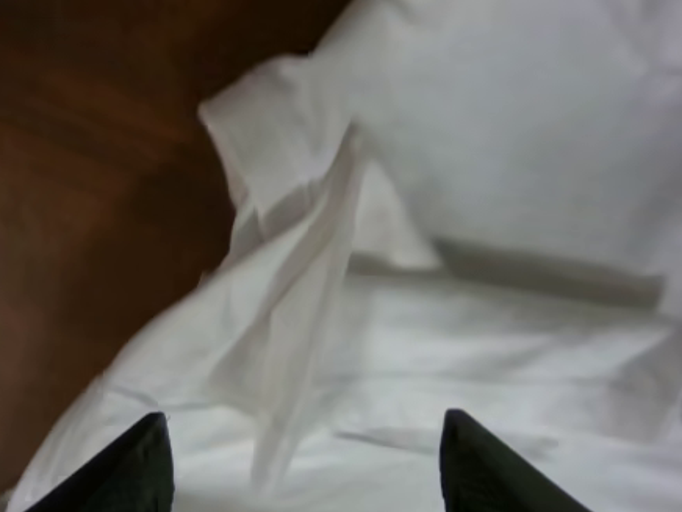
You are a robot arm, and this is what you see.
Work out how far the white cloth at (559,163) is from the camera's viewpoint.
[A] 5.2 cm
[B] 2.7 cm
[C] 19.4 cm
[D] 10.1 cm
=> C
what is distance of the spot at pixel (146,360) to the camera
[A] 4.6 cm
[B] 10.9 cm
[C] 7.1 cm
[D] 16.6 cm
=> D
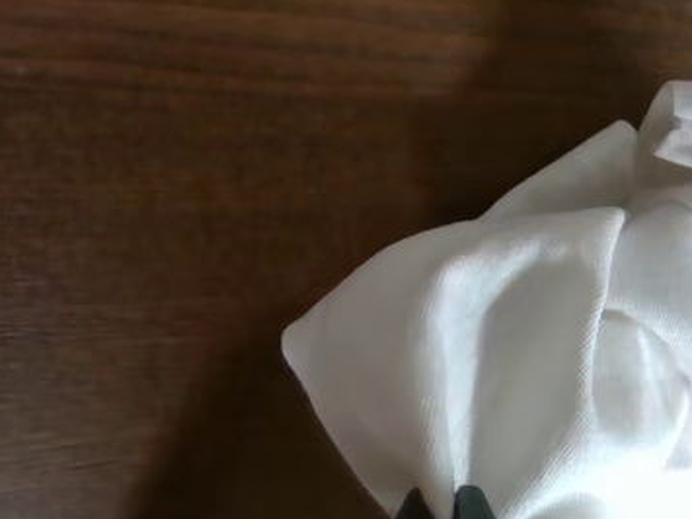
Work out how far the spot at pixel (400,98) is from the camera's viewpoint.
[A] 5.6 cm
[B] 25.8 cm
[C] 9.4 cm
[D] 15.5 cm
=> D
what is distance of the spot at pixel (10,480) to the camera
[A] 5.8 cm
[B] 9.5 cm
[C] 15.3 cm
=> C
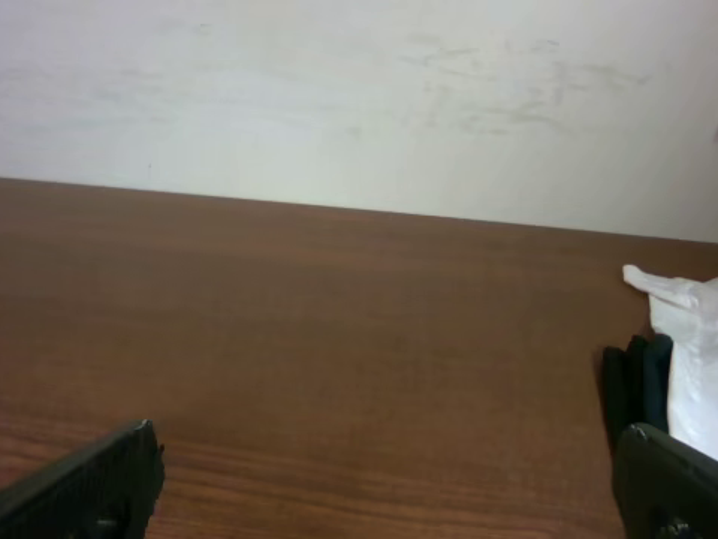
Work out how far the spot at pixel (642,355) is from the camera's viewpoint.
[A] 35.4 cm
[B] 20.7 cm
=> A
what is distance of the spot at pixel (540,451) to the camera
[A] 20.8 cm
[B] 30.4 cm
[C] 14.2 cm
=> B
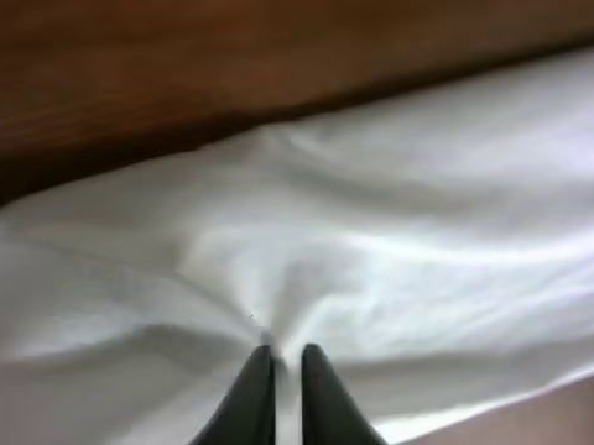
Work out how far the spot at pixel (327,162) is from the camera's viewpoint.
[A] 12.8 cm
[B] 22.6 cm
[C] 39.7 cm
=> A
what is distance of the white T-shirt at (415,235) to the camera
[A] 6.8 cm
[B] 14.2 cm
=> B
